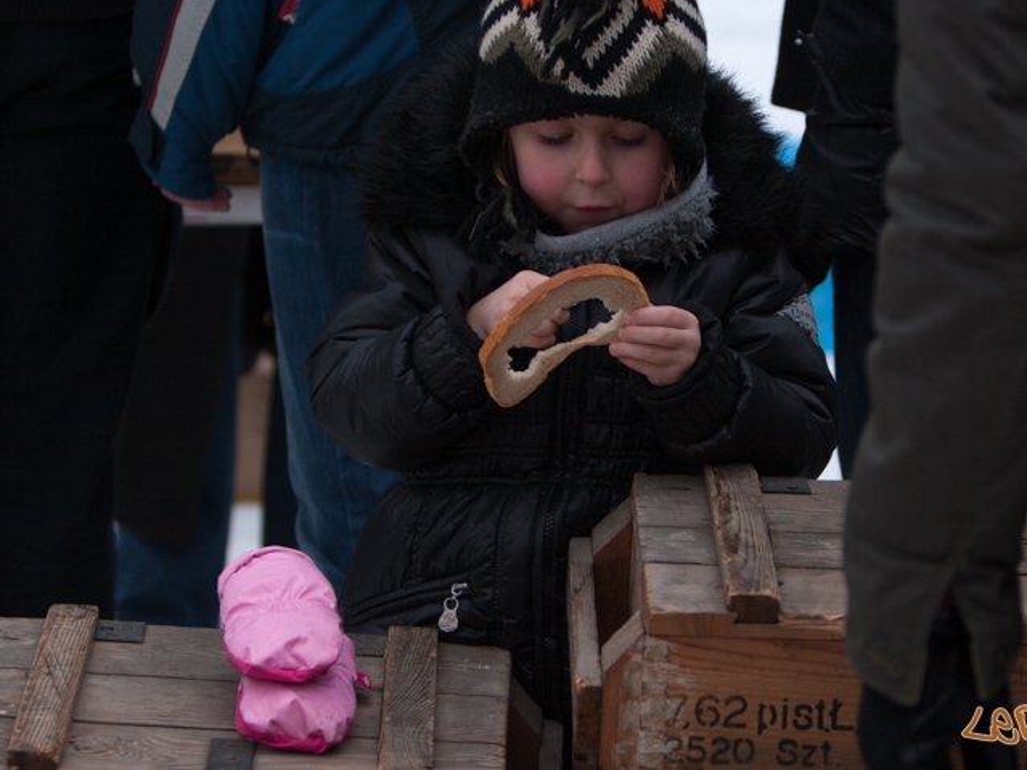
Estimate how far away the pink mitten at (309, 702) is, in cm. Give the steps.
Endpoints: (236, 731), (369, 680)
True size: about 10.2 cm
Size in the image = sqrt((369 - 236)^2 + (731 - 680)^2) = 142 px
Focal length: about 3660 px
Distance = focal length * true size / size in the image = 3660 * 10.2 / 142 = 262.9 cm
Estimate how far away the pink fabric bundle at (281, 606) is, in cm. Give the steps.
Endpoints: (281, 547), (281, 682)
True size: about 9.8 cm
Size in the image = 682 - 547 = 135 px
Distance = focal length * true size / size in the image = 3660 * 9.8 / 135 = 265.7 cm
